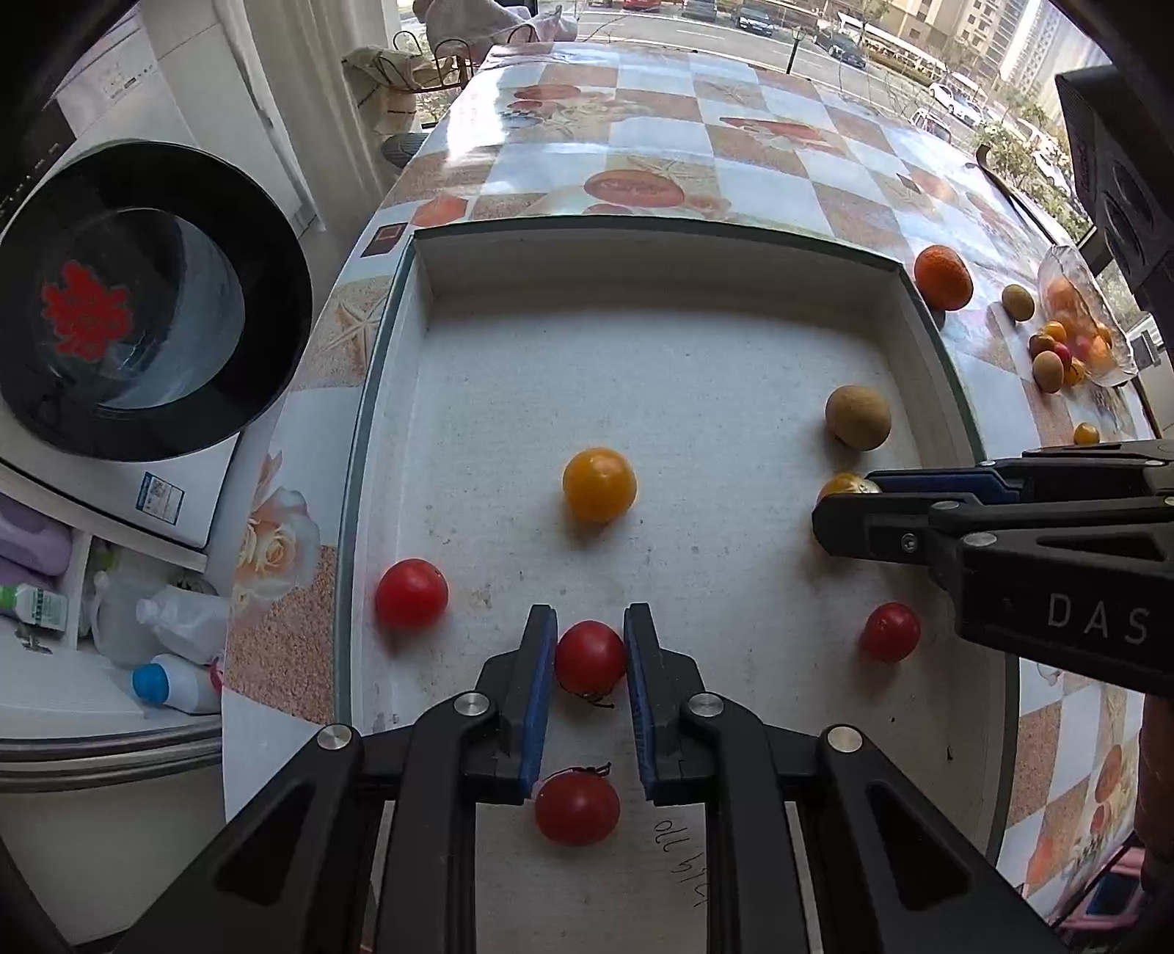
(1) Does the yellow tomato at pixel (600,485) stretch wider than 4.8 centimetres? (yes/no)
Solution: no
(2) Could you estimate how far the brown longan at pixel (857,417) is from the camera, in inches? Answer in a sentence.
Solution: The brown longan at pixel (857,417) sits 5.3 inches from the camera.
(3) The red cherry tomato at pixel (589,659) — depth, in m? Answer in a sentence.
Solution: The distance from the camera to the red cherry tomato at pixel (589,659) is 0.113 metres.
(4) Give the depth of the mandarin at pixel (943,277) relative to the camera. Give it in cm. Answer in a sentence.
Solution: Relative to the camera, the mandarin at pixel (943,277) sits at a depth of 16.4 centimetres.
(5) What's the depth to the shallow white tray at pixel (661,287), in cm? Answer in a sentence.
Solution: Looking through the camera, the shallow white tray at pixel (661,287) is about 17.1 centimetres away.
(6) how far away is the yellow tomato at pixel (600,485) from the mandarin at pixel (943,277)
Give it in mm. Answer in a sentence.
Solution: In the real scene, the mandarin at pixel (943,277) and the yellow tomato at pixel (600,485) are separated by 221 millimetres, point to point.
